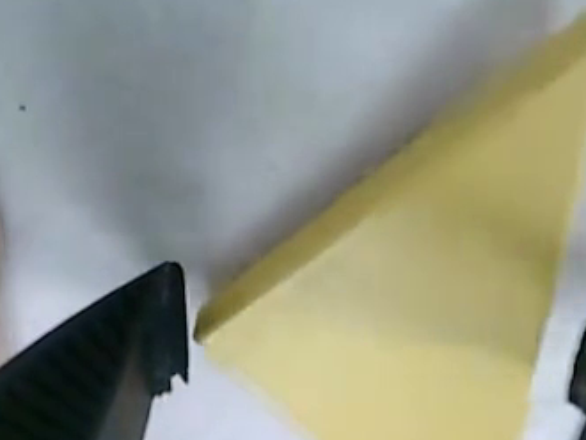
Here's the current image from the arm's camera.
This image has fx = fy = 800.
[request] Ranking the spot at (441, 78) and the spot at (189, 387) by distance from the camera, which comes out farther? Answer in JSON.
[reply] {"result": "spot at (189, 387)"}
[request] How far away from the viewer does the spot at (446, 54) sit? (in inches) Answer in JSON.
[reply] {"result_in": 4.3}
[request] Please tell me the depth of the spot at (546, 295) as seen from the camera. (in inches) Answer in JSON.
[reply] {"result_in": 5.0}
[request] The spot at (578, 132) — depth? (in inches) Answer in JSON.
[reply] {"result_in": 4.5}
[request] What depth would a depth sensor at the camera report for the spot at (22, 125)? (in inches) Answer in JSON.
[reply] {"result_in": 4.5}
